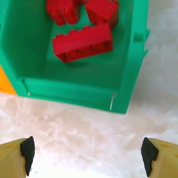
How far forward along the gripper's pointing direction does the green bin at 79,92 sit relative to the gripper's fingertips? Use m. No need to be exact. 0.06 meters
